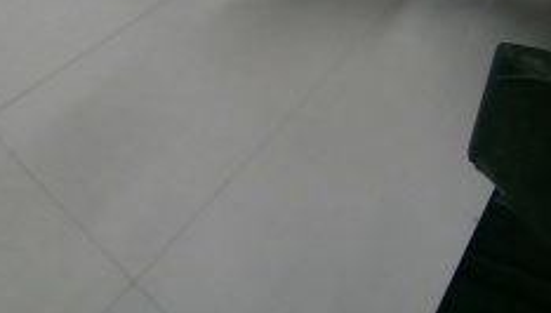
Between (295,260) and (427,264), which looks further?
(427,264)

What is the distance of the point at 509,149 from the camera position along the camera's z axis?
3.33 inches

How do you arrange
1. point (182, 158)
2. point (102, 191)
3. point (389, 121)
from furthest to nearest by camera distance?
point (389, 121) → point (182, 158) → point (102, 191)

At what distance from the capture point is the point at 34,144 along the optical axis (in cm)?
20.4

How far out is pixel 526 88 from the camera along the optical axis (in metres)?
0.080

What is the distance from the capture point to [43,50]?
0.225m

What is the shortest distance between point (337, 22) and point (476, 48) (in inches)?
4.23

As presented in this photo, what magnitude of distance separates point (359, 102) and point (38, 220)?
0.183 meters

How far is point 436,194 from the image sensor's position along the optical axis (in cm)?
29.0

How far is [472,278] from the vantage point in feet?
0.946

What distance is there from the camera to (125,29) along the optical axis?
0.823 ft

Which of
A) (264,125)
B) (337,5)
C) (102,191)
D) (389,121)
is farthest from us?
(337,5)

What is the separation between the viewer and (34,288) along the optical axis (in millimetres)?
181

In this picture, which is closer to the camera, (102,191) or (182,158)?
(102,191)

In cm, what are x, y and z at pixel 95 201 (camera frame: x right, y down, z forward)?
(-7.5, 1.9, 20.6)

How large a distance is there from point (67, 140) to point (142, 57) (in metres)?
0.061

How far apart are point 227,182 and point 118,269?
0.064 meters

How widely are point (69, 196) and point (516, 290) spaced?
22.1 cm

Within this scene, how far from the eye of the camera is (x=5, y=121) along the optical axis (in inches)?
7.97

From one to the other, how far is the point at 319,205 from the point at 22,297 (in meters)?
0.138

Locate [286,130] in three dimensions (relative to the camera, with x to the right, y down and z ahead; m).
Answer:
(0.004, -0.014, 0.266)

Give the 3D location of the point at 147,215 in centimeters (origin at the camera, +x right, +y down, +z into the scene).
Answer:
(-5.4, 2.5, 21.3)
